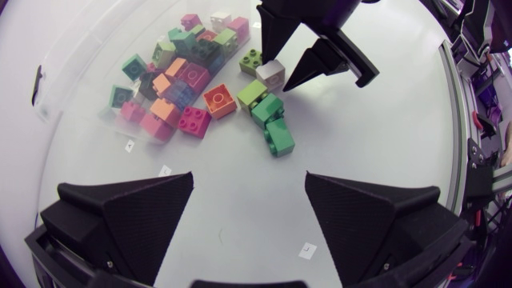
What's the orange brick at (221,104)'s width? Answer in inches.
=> I'd say 1.3 inches.
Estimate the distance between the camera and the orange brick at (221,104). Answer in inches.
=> I'd estimate 8.5 inches.
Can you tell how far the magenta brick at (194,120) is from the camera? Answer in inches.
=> I'd say 8.4 inches.
